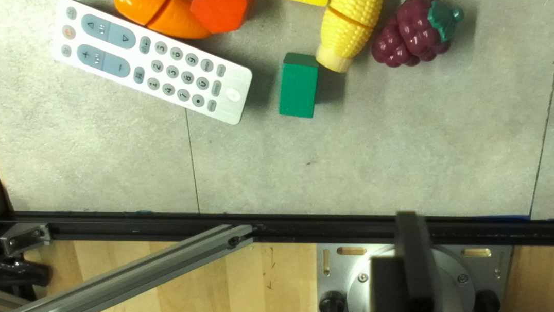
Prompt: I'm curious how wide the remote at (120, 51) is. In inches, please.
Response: 1.8 in

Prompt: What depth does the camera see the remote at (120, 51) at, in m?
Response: 0.418 m

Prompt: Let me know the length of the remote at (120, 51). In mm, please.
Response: 148 mm

